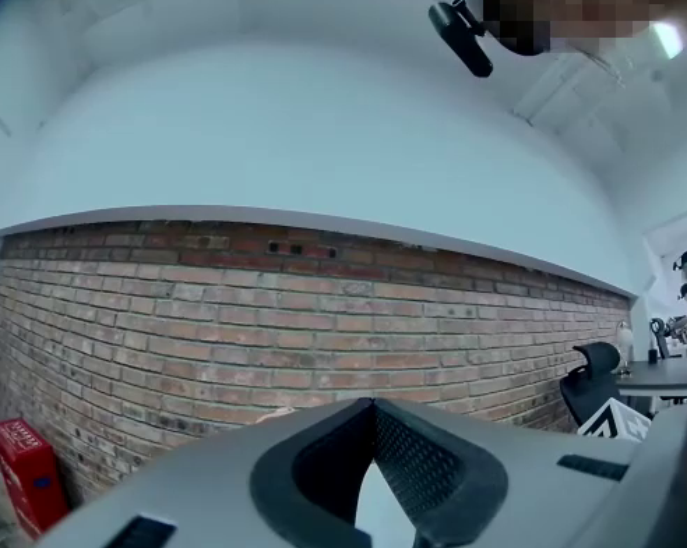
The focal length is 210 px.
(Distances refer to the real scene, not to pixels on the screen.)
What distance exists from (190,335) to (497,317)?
1.154m

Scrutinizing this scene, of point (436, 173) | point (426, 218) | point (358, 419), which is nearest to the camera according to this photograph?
point (358, 419)

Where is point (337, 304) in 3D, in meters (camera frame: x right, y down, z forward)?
(-0.022, 0.099, 0.681)

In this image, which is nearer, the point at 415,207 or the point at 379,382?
the point at 379,382

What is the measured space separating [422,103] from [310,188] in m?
0.863

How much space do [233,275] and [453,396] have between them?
2.857ft

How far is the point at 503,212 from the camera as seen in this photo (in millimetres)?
755

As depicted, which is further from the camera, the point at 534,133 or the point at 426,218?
the point at 534,133

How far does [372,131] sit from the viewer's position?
778mm

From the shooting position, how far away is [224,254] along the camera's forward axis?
2.282 ft

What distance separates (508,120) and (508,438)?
198.7cm

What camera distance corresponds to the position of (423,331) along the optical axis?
2.244 ft

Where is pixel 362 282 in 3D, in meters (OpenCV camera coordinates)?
(0.063, 0.028, 0.715)

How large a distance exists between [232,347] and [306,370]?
0.782 ft

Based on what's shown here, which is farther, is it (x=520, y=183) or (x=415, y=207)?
(x=520, y=183)

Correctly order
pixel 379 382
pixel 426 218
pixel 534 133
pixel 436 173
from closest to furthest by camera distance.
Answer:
pixel 379 382 → pixel 426 218 → pixel 436 173 → pixel 534 133

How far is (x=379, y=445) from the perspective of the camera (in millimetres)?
87

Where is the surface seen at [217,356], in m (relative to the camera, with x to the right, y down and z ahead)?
(-0.396, 0.242, 0.590)

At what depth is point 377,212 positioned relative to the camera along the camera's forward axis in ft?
2.137

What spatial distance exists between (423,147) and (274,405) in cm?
110.9

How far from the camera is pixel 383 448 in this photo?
0.084 metres

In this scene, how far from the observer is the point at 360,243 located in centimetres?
76.1

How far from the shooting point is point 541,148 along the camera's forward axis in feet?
3.600
